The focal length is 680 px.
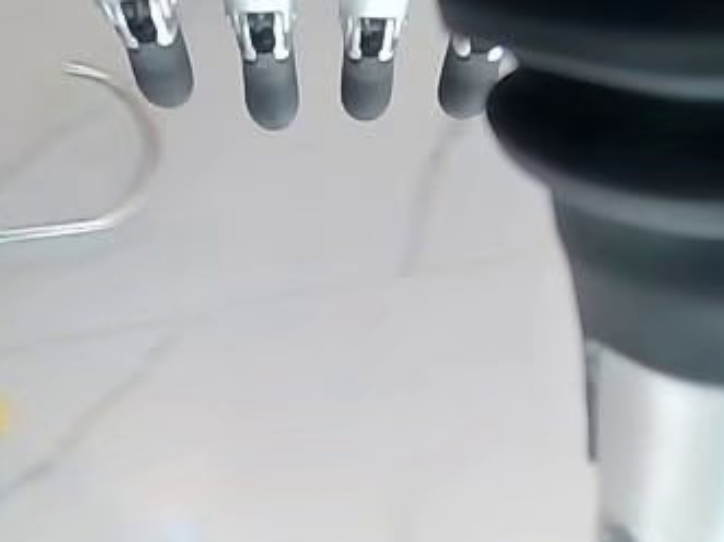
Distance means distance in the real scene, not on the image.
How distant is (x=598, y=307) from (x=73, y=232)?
93.5 centimetres

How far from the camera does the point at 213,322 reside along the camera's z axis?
0.926 meters

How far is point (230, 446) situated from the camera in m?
0.885

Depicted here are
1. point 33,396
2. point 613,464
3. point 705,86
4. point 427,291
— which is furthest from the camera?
point 427,291

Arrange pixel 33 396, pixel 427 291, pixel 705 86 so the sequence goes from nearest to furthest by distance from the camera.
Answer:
pixel 705 86
pixel 33 396
pixel 427 291

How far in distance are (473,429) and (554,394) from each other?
0.153m

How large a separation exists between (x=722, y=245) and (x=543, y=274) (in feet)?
3.595

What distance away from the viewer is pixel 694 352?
0.058 m

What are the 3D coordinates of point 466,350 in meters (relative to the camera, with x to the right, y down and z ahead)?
(0.159, 0.122, 1.030)

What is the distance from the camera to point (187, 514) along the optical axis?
847mm

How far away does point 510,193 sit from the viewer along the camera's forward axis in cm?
114.6

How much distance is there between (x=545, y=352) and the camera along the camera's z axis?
107.1cm

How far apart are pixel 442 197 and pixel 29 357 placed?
63.8 centimetres

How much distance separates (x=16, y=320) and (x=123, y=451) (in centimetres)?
21.0

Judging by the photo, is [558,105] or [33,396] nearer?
[558,105]

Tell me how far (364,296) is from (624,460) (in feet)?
3.071

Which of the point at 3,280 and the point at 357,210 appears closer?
the point at 3,280

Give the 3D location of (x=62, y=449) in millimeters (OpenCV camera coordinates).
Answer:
(-357, 213, 825)

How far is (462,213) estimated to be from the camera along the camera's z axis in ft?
3.618

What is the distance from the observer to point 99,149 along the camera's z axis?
0.952 meters

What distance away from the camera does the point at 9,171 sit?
0.903 metres

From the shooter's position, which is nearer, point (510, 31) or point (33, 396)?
point (510, 31)

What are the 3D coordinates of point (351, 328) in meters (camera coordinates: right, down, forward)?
(-0.016, 0.085, 0.983)
